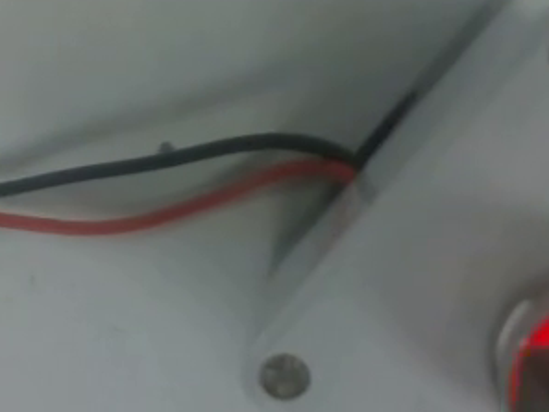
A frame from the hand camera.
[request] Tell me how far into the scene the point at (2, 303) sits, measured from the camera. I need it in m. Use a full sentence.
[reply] In camera coordinates, the point at (2, 303) has a depth of 0.236 m.
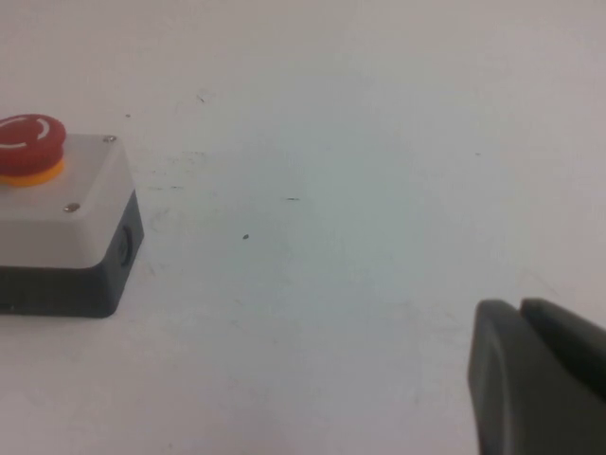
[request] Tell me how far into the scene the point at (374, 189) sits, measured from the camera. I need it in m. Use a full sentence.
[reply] In camera coordinates, the point at (374, 189) has a depth of 0.384 m.
